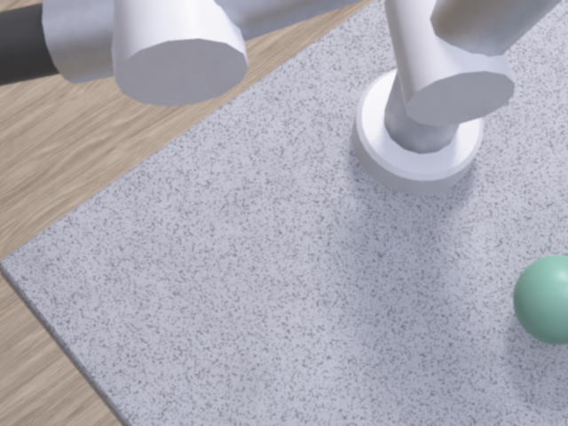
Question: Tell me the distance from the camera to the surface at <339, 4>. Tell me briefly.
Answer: Somewhere near 28.3 in.

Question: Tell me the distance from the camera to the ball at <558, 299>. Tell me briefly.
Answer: Somewhere near 35.2 in.

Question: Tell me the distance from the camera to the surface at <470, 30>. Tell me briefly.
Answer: Somewhere near 32.2 in.

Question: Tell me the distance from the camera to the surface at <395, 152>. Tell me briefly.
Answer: Somewhere near 37.9 in.

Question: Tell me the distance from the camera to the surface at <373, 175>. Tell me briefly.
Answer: Somewhere near 38.7 in.

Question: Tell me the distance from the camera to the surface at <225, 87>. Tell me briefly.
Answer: Somewhere near 29.2 in.

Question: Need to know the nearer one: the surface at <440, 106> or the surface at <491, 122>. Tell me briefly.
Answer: The surface at <440, 106> is the nearer one.

